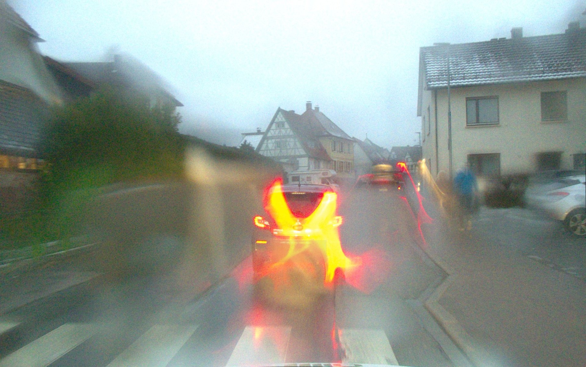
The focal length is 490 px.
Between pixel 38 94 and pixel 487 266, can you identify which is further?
pixel 38 94

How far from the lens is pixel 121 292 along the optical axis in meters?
16.1

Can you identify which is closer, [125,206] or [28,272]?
[28,272]

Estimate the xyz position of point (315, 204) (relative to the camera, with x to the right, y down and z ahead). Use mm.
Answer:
(288, 356, 7842)

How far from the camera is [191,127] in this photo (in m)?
20.1

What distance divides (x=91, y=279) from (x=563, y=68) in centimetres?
2387

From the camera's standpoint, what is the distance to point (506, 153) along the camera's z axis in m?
24.5

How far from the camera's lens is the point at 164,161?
17.7 metres

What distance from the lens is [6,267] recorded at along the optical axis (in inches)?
341

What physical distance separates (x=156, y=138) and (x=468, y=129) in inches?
605

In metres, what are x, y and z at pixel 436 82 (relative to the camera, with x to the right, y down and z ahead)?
(7.15, -4.82, 25.48)

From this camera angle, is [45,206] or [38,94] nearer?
[45,206]

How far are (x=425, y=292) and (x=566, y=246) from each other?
4994mm

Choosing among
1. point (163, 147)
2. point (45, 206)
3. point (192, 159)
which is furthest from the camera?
point (192, 159)

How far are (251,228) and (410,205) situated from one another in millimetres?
22456

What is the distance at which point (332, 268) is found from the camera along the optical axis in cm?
765

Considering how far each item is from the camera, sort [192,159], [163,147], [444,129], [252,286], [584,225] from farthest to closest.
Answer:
[444,129] > [192,159] > [163,147] > [584,225] > [252,286]

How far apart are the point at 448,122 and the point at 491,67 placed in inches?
146

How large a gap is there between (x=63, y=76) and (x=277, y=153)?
128ft

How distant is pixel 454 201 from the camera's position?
14.2m

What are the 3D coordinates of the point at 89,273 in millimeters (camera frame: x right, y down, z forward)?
(-3612, 1538, 8543)

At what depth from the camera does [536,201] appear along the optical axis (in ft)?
40.4

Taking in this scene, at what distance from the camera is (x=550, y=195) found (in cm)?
1187
